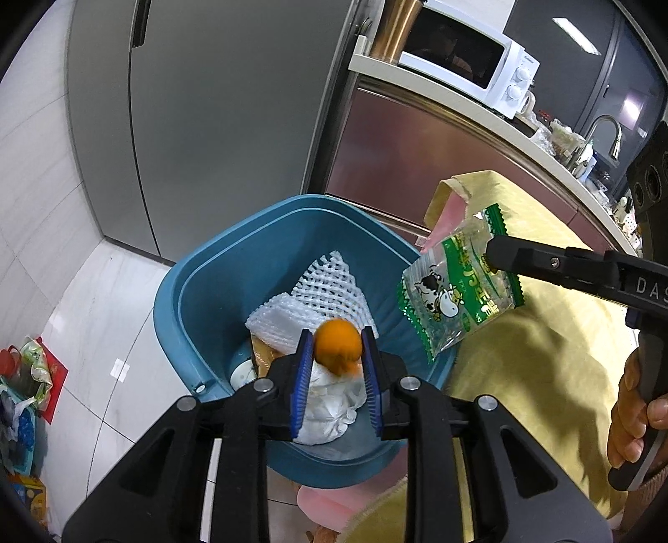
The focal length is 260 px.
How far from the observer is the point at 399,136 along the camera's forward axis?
51.4 cm

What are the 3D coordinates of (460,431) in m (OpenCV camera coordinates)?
(0.039, 0.051, 0.062)

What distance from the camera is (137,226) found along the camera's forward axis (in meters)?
0.716

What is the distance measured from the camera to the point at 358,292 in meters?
0.268

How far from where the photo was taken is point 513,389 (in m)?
0.102

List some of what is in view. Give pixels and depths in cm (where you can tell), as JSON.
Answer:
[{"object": "blue bin", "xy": [188, 292], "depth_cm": 15.5}, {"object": "small orange fruit", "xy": [337, 346], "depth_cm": 10.8}, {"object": "clear green snack bag", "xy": [459, 292]}, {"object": "microwave", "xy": [467, 62]}, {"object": "yellow cloth", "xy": [542, 334], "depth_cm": 12.7}, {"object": "grey fridge", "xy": [208, 125], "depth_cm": 44.5}]

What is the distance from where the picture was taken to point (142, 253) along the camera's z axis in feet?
2.788

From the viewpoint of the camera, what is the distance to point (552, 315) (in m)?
0.145

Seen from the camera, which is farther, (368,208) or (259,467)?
(368,208)

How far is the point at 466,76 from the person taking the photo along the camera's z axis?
502 millimetres

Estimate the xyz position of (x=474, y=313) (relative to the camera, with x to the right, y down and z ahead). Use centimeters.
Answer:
(6.0, 2.0, 10.1)

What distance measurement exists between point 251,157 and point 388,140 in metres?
0.306

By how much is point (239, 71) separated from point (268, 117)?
4.79 inches

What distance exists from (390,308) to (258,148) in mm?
433

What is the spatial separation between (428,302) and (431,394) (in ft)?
0.148

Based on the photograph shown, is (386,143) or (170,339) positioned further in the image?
(386,143)

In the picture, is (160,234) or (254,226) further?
(160,234)

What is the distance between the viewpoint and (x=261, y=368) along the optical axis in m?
0.228
